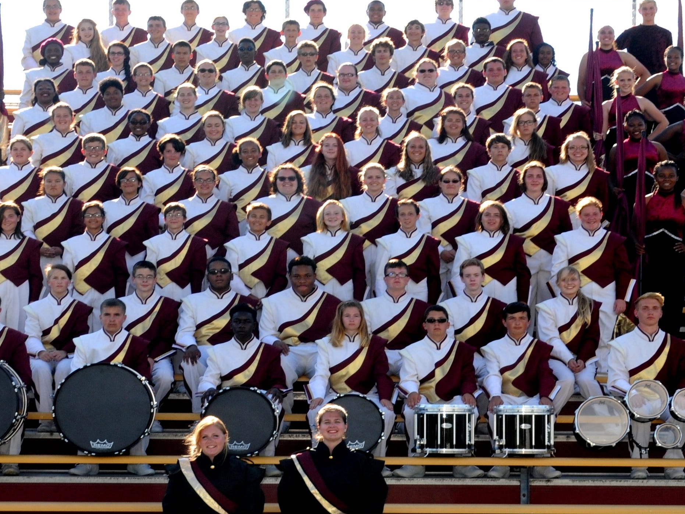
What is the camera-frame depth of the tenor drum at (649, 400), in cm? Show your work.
Edges: (624, 399), (668, 399)
True span across the view ≈ 25.6 cm
Span in pixels = 668 - 624 = 44 px
Focal length ≈ 1360 px
Depth = focal length × true span / span in pixels = 1360 × 25.6 / 44 = 791.3 cm
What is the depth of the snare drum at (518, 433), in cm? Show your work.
Edges: (489, 421), (555, 421)
True span across the view ≈ 37.3 cm
Span in pixels = 555 - 489 = 66 px
Depth = focal length × true span / span in pixels = 1360 × 37.3 / 66 = 768.6 cm
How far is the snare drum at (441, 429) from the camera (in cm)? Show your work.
Edges: (414, 429), (474, 429)
True span across the view ≈ 34.0 cm
Span in pixels = 474 - 414 = 60 px
Depth = focal length × true span / span in pixels = 1360 × 34.0 / 60 = 770.7 cm
